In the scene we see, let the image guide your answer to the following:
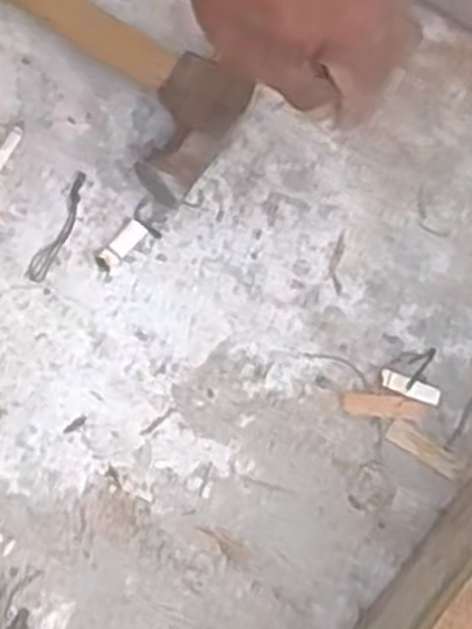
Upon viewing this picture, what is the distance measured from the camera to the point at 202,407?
507 mm

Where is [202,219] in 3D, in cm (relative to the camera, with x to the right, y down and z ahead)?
(-1.9, -5.2, 52.2)

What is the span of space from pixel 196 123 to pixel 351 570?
0.242 m

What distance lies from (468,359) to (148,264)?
0.176 m

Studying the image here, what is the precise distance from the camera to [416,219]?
1.758 ft

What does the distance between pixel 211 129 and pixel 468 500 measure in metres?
0.220

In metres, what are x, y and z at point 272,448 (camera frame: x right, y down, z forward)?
(0.018, 0.069, 0.509)

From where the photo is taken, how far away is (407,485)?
51.0 centimetres

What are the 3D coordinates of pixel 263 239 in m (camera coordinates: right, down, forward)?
(0.014, -0.041, 0.524)

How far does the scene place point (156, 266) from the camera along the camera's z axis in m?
0.514

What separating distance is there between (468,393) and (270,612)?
0.152 meters

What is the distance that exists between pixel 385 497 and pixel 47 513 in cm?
17.2

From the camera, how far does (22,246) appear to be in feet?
1.660

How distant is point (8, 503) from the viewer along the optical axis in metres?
0.486

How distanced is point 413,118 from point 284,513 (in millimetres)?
226

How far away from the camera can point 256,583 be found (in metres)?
0.497

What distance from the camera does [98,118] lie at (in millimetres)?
521

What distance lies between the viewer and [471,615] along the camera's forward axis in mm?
423
